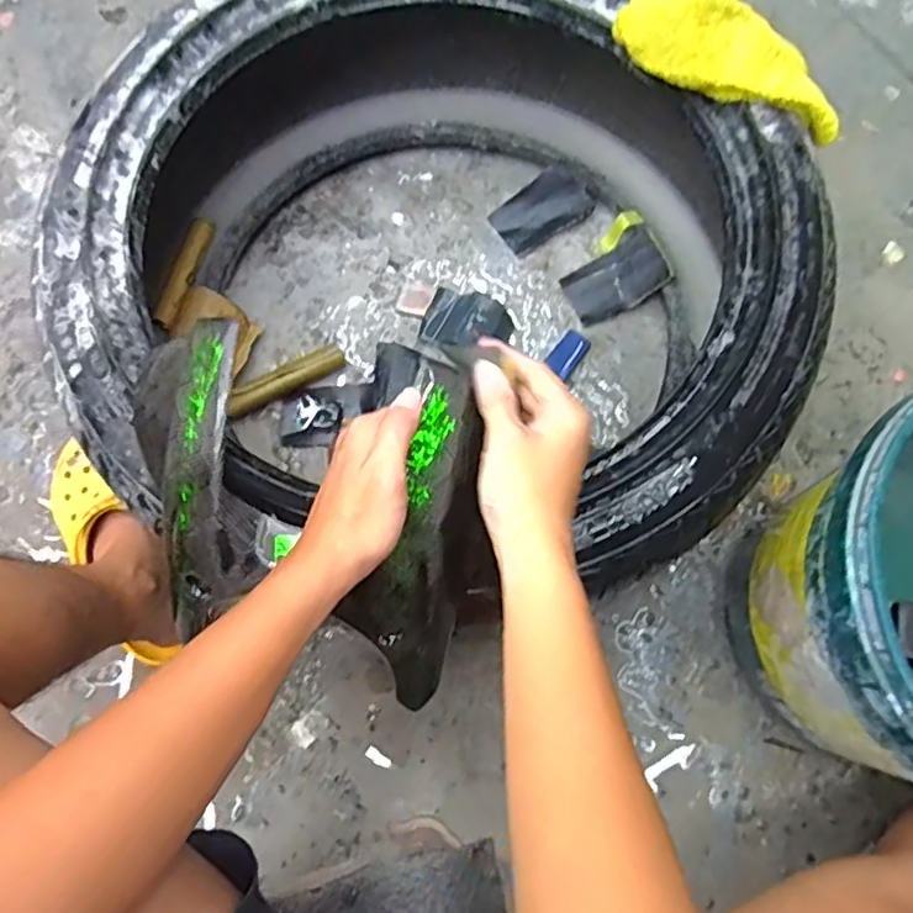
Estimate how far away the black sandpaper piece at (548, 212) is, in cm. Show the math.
Edges: (505, 243), (582, 181)
Physical size ≈ 12.0 cm
Size in the image = √((582 - 505)² + (243 - 181)²) = 99 px
Focal length ≈ 710 px
Depth = focal length × physical size / size in the image = 710 × 12.0 / 99 = 86.1 cm
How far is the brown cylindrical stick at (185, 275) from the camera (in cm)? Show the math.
Edges: (206, 220), (159, 325)
Physical size ≈ 13.1 cm
Size in the image = √((206 - 159)² + (325 - 220)²) = 115 px
Depth = focal length × physical size / size in the image = 710 × 13.1 / 115 = 80.9 cm
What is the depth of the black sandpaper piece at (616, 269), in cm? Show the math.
Edges: (574, 311), (659, 248)
Physical size ≈ 12.3 cm
Size in the image = √((659 - 574)² + (311 - 248)²) = 106 px
Depth = focal length × physical size / size in the image = 710 × 12.3 / 106 = 82.4 cm
